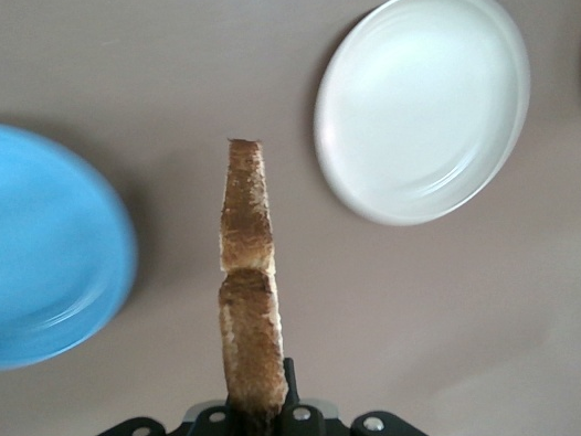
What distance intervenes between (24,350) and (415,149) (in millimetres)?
380

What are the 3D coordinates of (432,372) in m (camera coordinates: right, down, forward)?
(0.177, 0.192, 0.527)

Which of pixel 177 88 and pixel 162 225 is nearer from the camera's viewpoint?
pixel 177 88

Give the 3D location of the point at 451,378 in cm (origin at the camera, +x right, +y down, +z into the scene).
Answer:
(20.5, 20.5, 54.1)

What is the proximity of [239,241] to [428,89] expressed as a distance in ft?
0.973

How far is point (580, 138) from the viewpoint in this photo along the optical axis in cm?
45.2

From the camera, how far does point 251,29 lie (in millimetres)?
329

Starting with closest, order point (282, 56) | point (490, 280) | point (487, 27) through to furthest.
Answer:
point (282, 56) → point (487, 27) → point (490, 280)

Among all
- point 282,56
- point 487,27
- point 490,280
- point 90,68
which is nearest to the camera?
point 90,68

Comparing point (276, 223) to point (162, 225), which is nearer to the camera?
point (162, 225)

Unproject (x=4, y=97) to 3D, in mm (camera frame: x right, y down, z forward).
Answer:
(-201, -85, 302)

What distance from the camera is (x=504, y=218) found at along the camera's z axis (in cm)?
46.5

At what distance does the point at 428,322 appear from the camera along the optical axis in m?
0.494

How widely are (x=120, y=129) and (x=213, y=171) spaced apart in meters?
0.079

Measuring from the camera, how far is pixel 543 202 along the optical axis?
0.472 m

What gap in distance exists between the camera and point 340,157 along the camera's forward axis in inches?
14.65

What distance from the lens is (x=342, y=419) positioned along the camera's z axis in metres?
0.515

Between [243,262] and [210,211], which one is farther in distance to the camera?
[210,211]

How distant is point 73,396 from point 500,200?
1.555ft

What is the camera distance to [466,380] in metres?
0.549

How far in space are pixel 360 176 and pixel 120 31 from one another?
221 millimetres

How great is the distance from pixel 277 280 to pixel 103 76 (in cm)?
23.2

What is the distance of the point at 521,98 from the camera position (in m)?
0.397
